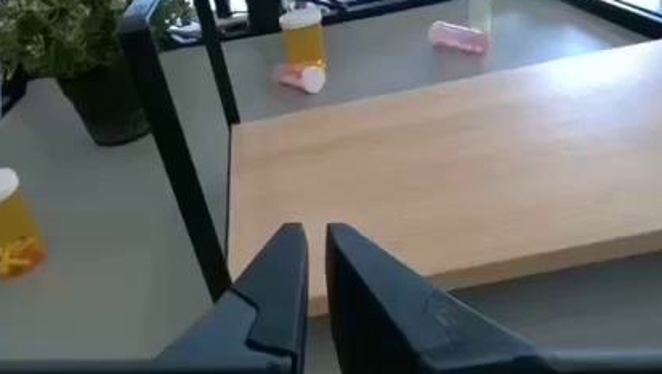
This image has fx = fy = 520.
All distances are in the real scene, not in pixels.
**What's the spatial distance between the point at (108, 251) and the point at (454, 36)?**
43.4 cm.

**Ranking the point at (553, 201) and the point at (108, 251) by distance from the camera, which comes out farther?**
The point at (108, 251).

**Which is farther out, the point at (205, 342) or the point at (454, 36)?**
The point at (454, 36).

